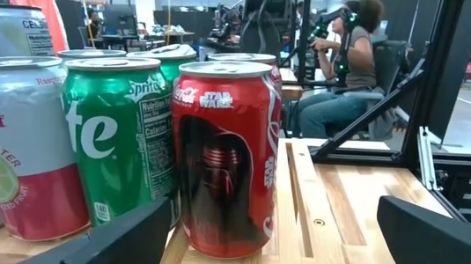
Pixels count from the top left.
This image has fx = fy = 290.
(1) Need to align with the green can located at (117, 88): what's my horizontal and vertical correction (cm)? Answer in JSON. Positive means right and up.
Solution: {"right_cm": -8.2, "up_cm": 4.0}
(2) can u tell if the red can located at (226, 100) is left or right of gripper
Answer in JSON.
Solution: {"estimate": "left"}
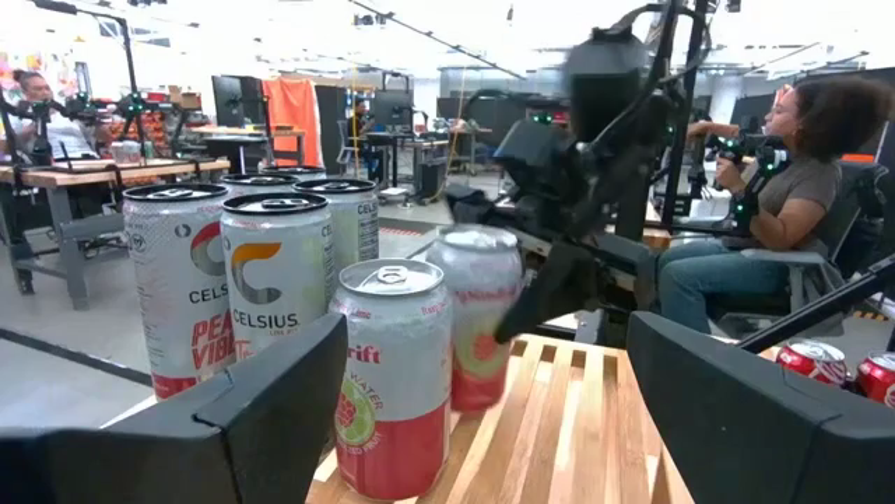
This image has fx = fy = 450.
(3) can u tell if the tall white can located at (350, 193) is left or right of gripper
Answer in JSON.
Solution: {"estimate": "left"}
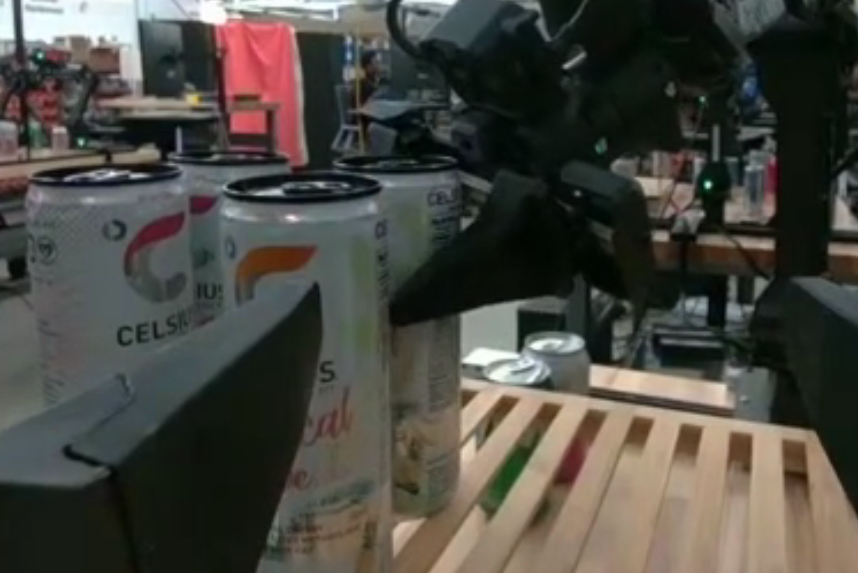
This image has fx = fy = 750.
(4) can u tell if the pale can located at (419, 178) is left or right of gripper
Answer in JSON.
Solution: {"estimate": "left"}
